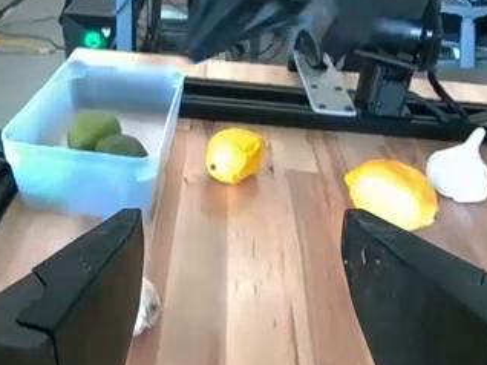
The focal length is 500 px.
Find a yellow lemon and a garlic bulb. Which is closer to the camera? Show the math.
Yellow lemon: at (389, 187), depth: about 41.6 cm
Garlic bulb: at (457, 172), depth: about 46.3 cm
Comparison: 41.6 < 46.3
Answer: yellow lemon
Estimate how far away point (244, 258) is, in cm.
38.6
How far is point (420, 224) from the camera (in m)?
0.41
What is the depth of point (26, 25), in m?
3.28
